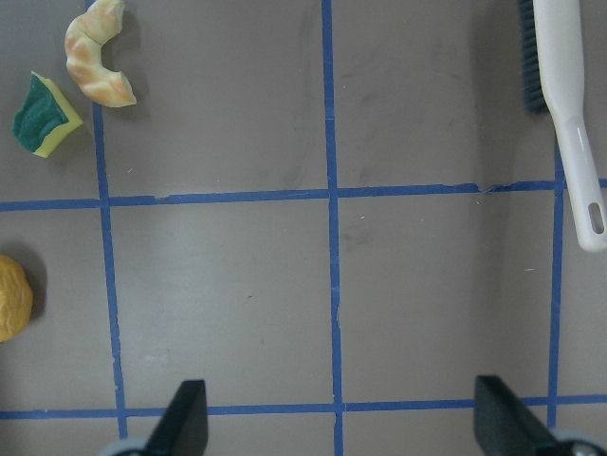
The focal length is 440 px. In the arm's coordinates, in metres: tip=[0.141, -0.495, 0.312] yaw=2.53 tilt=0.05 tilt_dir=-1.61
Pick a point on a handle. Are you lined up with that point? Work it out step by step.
Handle: at (584, 194)
Spot straight below the gripper: (325, 266)
Gap right in the image: about 0.227 m
Gap up in the image: about 0.074 m
Image right, in the arm's axes = (cos(yaw), sin(yaw)) = (cos(2.53), sin(2.53)) = (-0.819, 0.574)
Image up, in the arm's axes = (-sin(yaw), cos(yaw)) = (-0.574, -0.819)
Move = gap right * image right + gap up * image up = 0.227 * (-0.819, 0.574) + 0.074 * (-0.574, -0.819) = (-0.228, 0.070) m
Goal = tip + move = (0.141, -0.495) + (-0.228, 0.070) = (-0.087, -0.425) m
Distance to move = sqrt((-0.228)^2 + 0.070^2) = 0.239 m
Lined up (within 0.02 m)? 0.239 >= 0.02, so no
